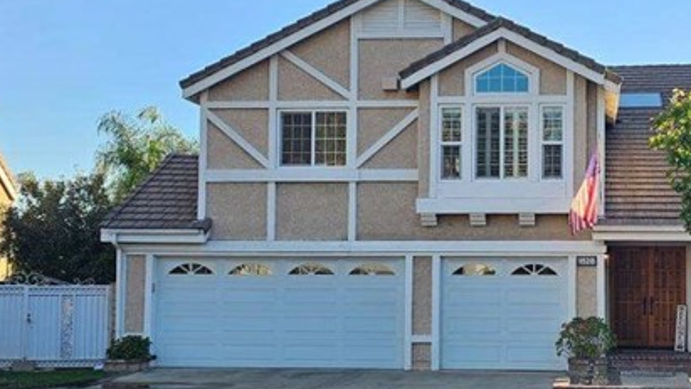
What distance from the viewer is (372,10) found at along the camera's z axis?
76.6 ft

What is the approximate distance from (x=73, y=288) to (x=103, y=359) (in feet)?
5.32

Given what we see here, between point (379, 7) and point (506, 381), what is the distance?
27.4 ft

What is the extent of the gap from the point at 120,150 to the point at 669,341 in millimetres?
21061

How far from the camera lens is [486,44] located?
71.4 feet

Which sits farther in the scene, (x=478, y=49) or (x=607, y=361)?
(x=478, y=49)

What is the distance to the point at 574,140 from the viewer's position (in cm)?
2144

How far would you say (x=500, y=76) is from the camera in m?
21.9

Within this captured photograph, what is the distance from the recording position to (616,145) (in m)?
23.5

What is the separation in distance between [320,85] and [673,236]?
785 centimetres

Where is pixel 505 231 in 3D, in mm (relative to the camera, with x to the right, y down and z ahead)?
(3133, 723, 21699)

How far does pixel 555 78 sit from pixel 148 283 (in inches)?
363

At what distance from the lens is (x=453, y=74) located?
72.4 ft

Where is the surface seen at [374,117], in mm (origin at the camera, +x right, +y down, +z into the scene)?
(612, -1582, 22999)

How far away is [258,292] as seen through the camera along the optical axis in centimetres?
2304

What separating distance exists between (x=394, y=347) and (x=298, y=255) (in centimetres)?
271

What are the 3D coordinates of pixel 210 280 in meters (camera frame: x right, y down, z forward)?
(-2.68, 1.74, 23.29)

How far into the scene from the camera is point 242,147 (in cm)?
2356

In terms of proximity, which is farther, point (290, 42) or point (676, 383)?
point (290, 42)

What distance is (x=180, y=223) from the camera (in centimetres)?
2333

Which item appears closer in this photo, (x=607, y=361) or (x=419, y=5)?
(x=607, y=361)
